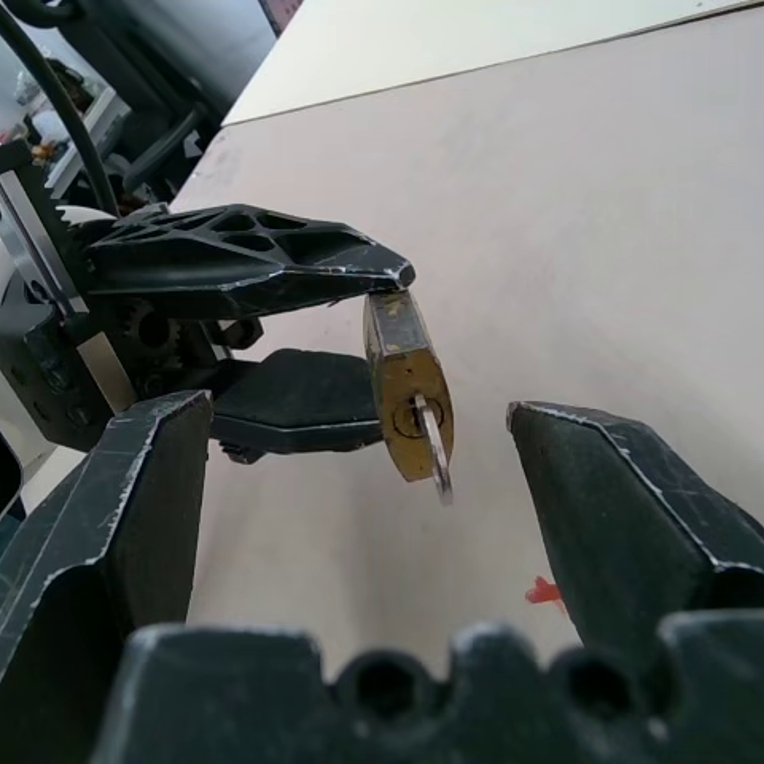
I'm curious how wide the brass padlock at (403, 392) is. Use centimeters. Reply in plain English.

For the brass padlock at (403, 392), the width is 1.1 centimeters.

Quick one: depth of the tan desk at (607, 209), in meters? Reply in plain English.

From where the picture was taken, the tan desk at (607, 209) is about 0.234 meters away.

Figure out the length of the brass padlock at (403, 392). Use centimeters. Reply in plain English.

A ruler laid along the brass padlock at (403, 392) would read about 3.1 centimeters.

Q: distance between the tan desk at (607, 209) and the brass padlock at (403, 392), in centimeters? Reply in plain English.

Going straight from the tan desk at (607, 209) to the brass padlock at (403, 392) covers 18.3 centimeters.

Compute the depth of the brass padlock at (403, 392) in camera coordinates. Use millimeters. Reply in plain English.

From the viewpoint of this photo, the brass padlock at (403, 392) is 94 millimeters away.

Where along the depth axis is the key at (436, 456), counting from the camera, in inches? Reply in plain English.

Seen from the camera, the key at (436, 456) lies at a depth of 3.5 inches.

